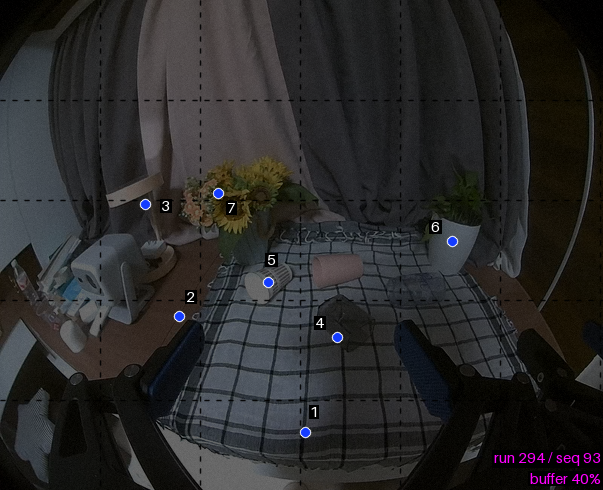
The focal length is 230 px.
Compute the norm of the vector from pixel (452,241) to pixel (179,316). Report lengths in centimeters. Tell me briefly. Just about 68.3 centimeters.
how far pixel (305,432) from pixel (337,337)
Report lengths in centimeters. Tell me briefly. Around 18.9 centimeters.
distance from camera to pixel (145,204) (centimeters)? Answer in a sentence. It's 77.1 centimeters away.
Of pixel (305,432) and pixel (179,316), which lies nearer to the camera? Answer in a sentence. It looks like pixel (305,432) is nearer.
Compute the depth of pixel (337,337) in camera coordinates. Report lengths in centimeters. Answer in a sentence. It's 40.8 centimeters away.
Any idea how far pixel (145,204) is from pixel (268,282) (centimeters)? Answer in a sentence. My estimate is 68.1 centimeters.
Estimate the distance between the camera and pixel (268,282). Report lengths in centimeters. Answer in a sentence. It's roughly 47.6 centimeters from the lens.
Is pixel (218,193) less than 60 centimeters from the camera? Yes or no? yes
